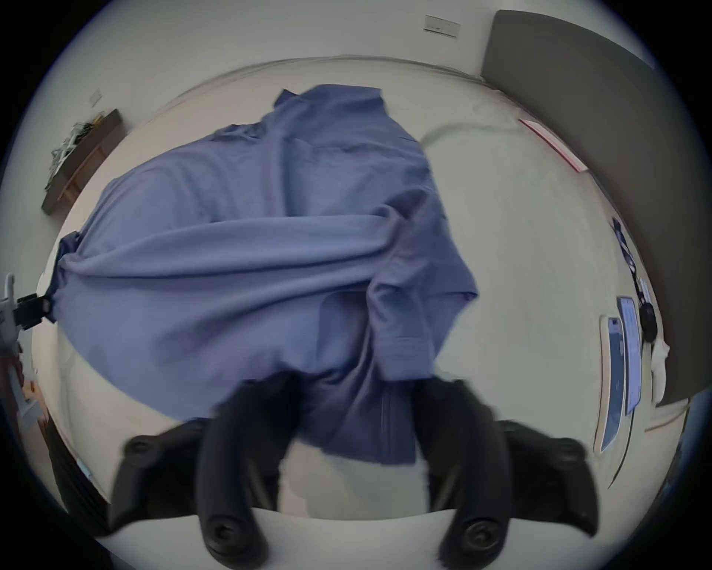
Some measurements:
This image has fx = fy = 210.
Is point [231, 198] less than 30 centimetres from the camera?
yes

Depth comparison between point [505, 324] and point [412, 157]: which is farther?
point [412, 157]

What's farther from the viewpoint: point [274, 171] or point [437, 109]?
point [437, 109]

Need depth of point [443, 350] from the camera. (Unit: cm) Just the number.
11.6

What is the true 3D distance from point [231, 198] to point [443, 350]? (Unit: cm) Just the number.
21.7

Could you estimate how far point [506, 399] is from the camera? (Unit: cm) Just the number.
10.1

